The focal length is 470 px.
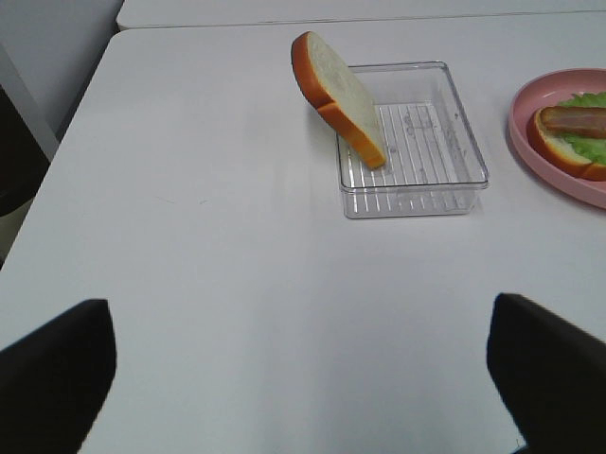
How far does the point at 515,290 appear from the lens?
0.40 metres

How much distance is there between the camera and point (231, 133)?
1.779 feet

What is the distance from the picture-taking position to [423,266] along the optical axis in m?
0.42

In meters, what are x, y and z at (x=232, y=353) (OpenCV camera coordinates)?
(-0.054, 0.116, 0.370)

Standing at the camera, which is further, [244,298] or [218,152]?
[218,152]

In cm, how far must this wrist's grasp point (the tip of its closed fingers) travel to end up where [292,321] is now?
27.3

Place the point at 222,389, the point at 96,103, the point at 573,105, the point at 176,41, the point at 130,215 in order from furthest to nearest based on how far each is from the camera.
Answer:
1. the point at 176,41
2. the point at 96,103
3. the point at 573,105
4. the point at 130,215
5. the point at 222,389

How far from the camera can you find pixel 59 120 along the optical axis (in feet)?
1.96

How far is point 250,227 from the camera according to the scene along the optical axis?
1.484 ft

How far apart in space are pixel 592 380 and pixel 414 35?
2.143ft

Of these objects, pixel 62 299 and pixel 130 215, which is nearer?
pixel 62 299

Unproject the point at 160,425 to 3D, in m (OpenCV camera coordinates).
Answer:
(-0.101, 0.157, 0.338)

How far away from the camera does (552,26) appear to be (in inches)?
26.26

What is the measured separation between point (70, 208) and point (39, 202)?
0.118 ft

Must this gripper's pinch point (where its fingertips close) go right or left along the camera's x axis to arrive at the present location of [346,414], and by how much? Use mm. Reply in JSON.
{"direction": "right", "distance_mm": 32}

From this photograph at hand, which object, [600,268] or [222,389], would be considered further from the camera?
[600,268]

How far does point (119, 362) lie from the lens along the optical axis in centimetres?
36.9

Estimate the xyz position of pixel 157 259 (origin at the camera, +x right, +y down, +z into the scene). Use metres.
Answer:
(-0.132, 0.049, 0.432)

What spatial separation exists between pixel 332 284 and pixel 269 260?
6.2 centimetres

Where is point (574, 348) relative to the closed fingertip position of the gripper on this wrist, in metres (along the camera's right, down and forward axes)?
(0.052, -0.005, -0.031)

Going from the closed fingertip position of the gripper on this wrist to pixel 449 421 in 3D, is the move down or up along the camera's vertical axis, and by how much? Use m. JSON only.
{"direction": "down", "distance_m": 0.119}

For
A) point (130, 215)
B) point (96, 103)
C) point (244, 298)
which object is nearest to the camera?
point (244, 298)

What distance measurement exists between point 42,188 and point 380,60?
0.44 meters

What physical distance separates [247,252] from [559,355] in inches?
13.99

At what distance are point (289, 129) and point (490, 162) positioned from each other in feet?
0.73

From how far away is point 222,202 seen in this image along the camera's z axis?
47.4 cm

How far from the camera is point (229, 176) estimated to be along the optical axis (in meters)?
0.50
